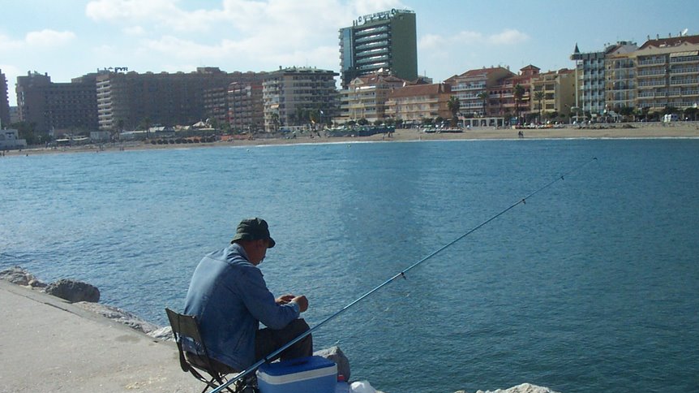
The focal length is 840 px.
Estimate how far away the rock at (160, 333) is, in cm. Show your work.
Endpoints: (147, 334), (174, 334)
Physical size ≈ 27.1 cm
Size in the image = 174 − 147 = 27 px
Distance = focal length × physical size ÷ size in the image = 840 × 27.1 ÷ 27 = 843.1 cm
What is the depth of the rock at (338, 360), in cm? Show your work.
Endpoints: (317, 350), (349, 381)
Physical size ≈ 32.6 cm
Size in the image = √((349 − 317)² + (381 − 350)²) = 45 px
Distance = focal length × physical size ÷ size in the image = 840 × 32.6 ÷ 45 = 608.5 cm
